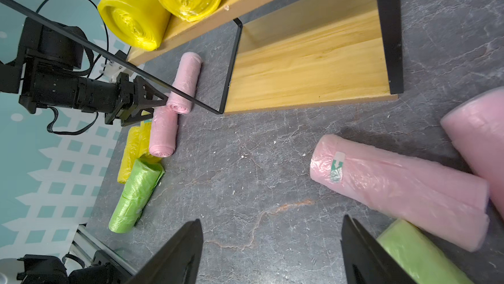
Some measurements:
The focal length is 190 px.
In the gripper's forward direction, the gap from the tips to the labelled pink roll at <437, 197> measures 0.043 m.
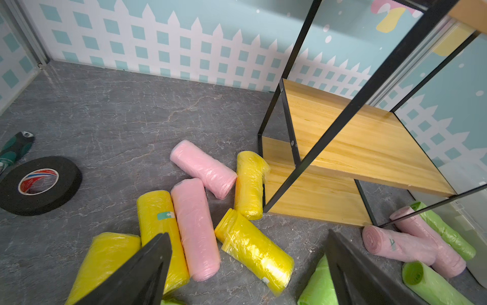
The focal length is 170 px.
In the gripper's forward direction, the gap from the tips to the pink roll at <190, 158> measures 0.230 m.
